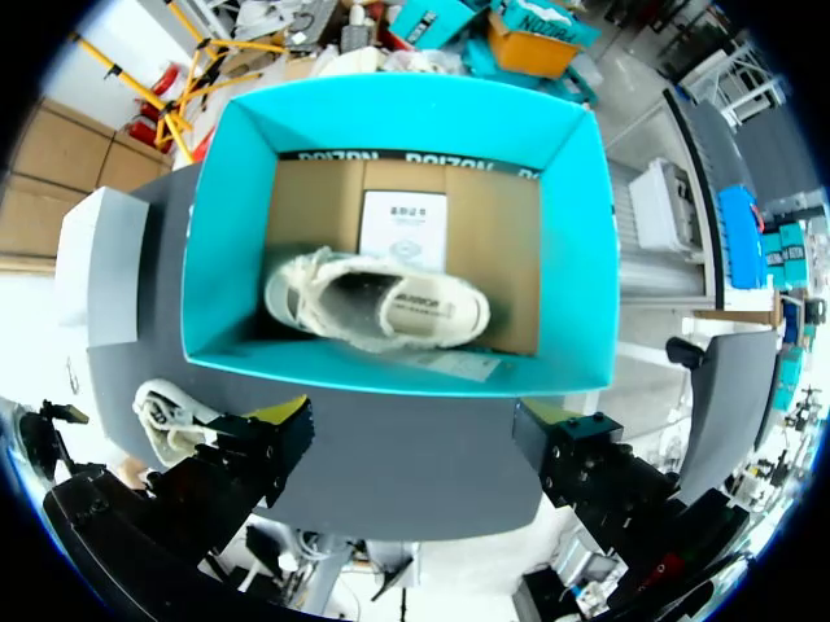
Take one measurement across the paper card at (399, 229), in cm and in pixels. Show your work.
True size ~ 11.1 cm
Edge pixels: (361, 227), (446, 233)
Size in pixels = sqrt((446 - 361)**2 + (233 - 227)**2) = 85 px
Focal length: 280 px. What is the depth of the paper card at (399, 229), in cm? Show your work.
Depth = focal length * true size / size in pixels = 280 * 11.1 / 85 = 36.6 cm
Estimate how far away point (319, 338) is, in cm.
33.5
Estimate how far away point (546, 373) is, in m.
0.241
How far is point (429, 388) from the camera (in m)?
0.198
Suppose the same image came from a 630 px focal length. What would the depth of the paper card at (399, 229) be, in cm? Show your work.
Depth = focal length * true size / size in pixels = 630 * 11.1 / 85 = 82.3 cm
